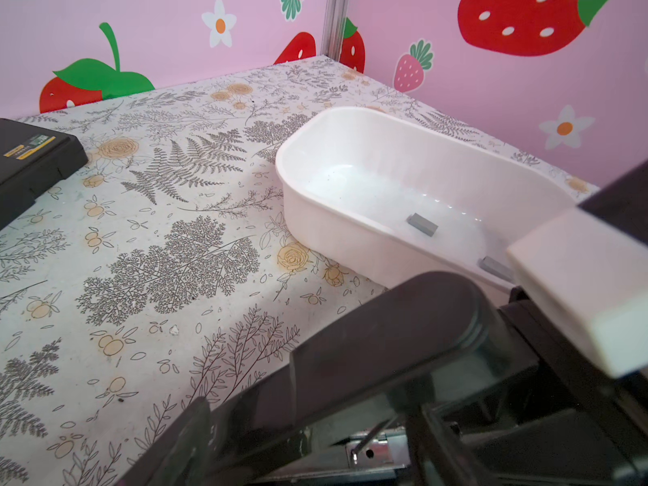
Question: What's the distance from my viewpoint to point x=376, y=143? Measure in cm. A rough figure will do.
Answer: 31cm.

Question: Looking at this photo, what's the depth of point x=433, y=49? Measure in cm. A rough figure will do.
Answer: 53cm.

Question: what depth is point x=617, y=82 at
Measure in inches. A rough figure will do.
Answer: 16in.

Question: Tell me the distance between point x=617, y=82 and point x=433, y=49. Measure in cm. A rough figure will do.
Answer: 27cm.

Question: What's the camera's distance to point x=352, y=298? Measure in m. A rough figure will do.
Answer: 0.22m.

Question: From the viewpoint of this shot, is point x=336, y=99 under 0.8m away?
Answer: Yes.

